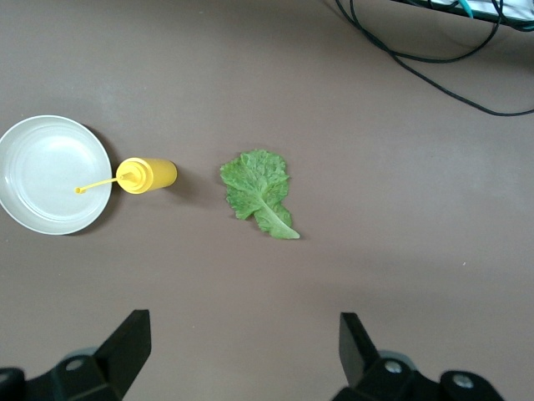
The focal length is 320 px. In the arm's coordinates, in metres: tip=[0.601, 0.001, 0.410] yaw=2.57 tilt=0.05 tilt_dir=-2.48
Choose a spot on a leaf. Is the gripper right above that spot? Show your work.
Leaf: at (254, 177)
Where the gripper would land: (257, 220)
Error right in the image ≈ -0.002 m
Error up in the image ≈ 0.074 m
Image right, in the arm's axes = (cos(yaw), sin(yaw)) = (cos(2.57), sin(2.57)) = (-0.841, 0.541)
Image up, in the arm's axes = (-sin(yaw), cos(yaw)) = (-0.541, -0.841)
Move = error right × image right + error up × image up = -0.002 × (-0.841, 0.541) + 0.074 × (-0.541, -0.841) = (-0.038, -0.063) m
New position = tip + move = (0.601, 0.001) + (-0.038, -0.063) = (0.563, -0.062) m
Distance to move = √((-0.038)² + (-0.063)²) = 0.074 m
Lined up (within 0.02 m)? 0.074 ≥ 0.02, so no
